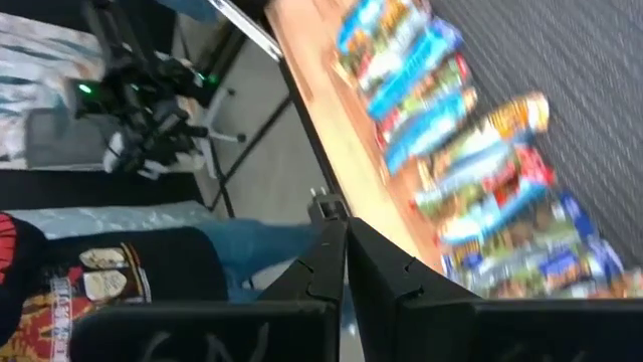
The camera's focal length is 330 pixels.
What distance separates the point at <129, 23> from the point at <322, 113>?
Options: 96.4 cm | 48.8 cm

48.8 cm

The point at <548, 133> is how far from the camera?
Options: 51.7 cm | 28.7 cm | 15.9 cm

28.7 cm

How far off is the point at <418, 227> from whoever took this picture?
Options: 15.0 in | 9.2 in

15.0 in

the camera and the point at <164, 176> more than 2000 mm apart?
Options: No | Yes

Yes

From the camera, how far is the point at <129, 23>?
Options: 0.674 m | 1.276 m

0.674 m

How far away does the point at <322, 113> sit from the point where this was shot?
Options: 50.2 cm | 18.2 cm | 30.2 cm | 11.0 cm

50.2 cm

